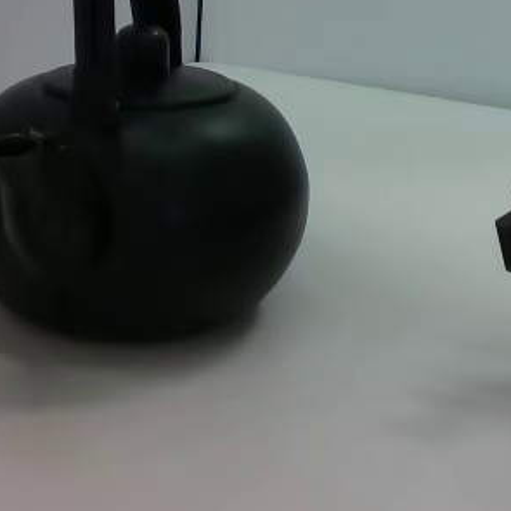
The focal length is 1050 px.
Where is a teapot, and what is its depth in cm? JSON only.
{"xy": [132, 186], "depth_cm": 35.0}
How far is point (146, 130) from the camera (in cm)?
35.9
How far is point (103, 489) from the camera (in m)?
0.295
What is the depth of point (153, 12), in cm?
42.9
